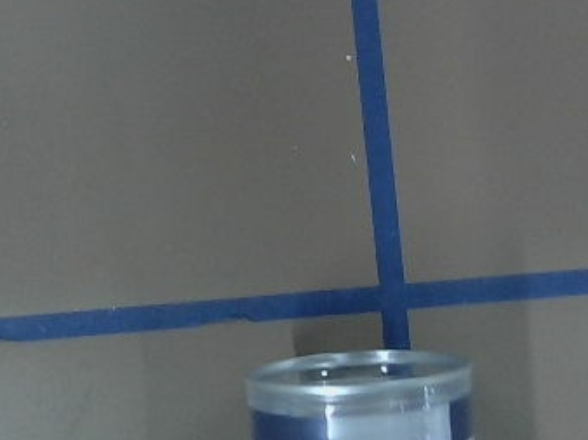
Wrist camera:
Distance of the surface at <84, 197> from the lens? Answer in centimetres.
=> 30.9 centimetres
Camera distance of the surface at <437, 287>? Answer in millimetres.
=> 306 millimetres
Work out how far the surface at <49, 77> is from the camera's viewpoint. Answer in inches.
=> 12.3 inches
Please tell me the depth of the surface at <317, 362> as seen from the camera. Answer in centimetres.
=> 29.9 centimetres
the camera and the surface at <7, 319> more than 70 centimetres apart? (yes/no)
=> no
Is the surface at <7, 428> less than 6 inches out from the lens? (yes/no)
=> no
